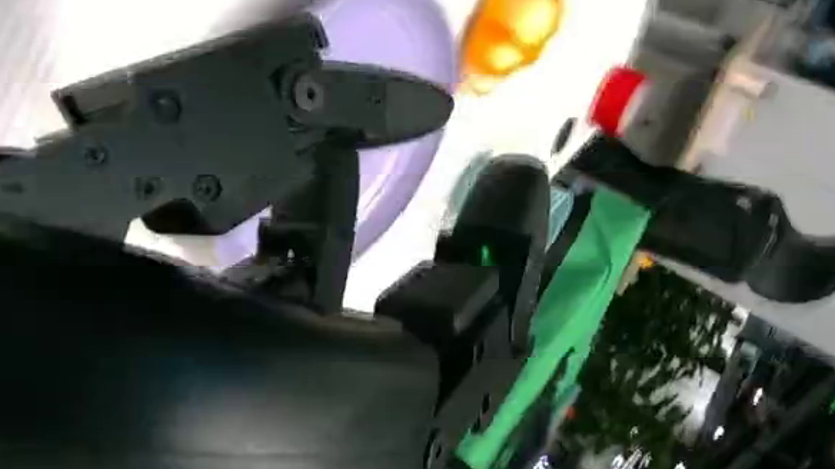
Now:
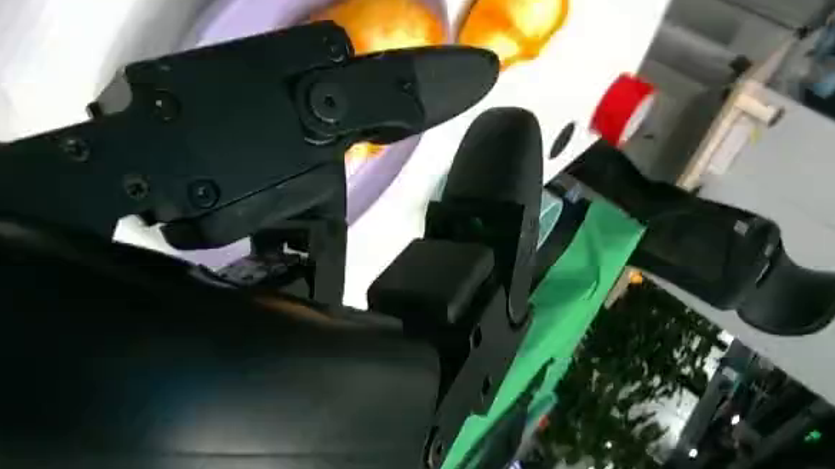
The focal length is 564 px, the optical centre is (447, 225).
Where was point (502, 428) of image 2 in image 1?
[530, 420]
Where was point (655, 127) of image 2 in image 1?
[651, 113]
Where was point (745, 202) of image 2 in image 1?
[744, 175]
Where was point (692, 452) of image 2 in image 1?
[719, 430]
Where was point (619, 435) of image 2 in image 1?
[644, 420]
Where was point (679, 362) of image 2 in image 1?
[697, 342]
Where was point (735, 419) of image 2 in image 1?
[758, 394]
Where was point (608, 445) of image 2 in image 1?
[634, 431]
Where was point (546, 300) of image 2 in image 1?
[560, 292]
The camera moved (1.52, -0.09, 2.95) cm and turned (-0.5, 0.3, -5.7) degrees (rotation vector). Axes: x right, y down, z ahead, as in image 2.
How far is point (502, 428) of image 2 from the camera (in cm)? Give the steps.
Match in image 1: (530, 420)
Lens distortion: small
Corrected for the turn = (530, 420) rotated by (0.5, -0.3, 5.7) degrees = (507, 421)
Shift in y = 421 - 428 = -7 px, too small to triangulate
Depth ≈ 117.6 cm
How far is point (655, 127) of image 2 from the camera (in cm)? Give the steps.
Match in image 1: (651, 113)
Lens distortion: small
Corrected for the turn = (651, 113) rotated by (0.5, -0.3, 5.7) degrees = (658, 129)
Shift in x = 658 - 655 = 3 px, too small to triangulate
Depth ≈ 194.4 cm
